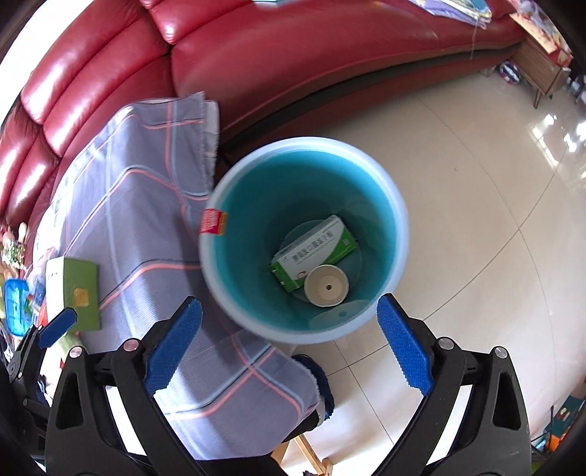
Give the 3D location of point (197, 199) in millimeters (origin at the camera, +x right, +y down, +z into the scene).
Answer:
(-172, -69, 391)

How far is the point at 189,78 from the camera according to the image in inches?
15.30

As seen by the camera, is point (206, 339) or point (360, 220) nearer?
point (206, 339)

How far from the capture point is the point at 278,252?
1.595 feet

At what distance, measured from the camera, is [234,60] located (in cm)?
37.2

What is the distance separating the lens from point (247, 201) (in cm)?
31.4

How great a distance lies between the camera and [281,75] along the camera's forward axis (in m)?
0.373

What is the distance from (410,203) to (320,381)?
59.2 cm

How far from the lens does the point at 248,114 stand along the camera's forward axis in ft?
1.346

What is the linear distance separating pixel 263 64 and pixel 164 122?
23.6 centimetres

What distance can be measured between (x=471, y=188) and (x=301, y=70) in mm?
675

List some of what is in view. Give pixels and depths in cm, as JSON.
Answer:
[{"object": "teal bin", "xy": [401, 205], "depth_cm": 21.5}, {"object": "paper cup", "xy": [326, 286], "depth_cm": 38.2}, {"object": "plaid cloth", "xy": [147, 220], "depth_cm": 23.6}, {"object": "green-and-white box", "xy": [315, 253], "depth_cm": 43.0}]

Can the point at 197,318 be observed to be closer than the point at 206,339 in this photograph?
Yes

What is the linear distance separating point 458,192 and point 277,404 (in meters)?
0.789

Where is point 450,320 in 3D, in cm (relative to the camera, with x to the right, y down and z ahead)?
(49.4, 25.8, 52.6)

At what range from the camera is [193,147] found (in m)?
0.392

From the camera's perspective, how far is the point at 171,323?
0.083 metres

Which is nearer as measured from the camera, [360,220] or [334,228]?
[360,220]
